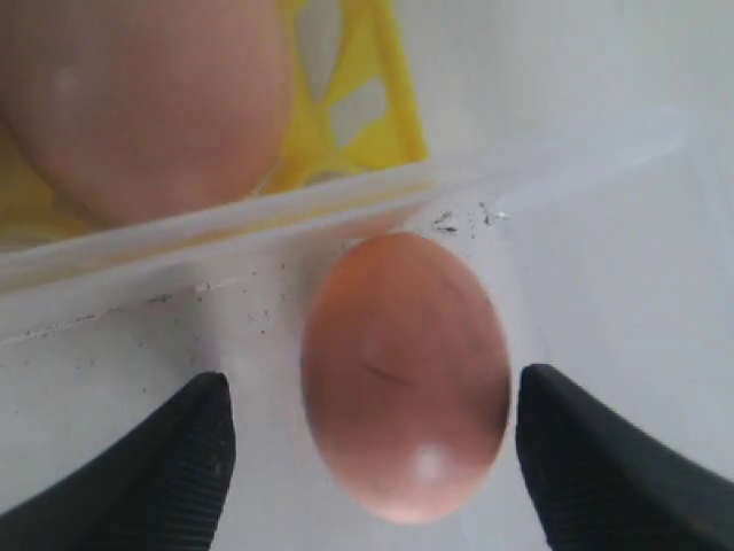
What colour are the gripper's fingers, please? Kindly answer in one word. Black
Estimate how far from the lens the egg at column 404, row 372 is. Approximately 9.9 centimetres
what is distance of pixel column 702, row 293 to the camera Approximately 18.2 centimetres
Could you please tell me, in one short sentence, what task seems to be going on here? The gripper seems to be picking up or placing an egg.
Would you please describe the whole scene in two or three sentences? A brown egg sits between two dark gripper fingers, over a pale surface. A translucent plastic edge runs across the view, and beyond it another brown, rounded object rests in a yellow holder with openings in it. The picture is somewhat blurry.
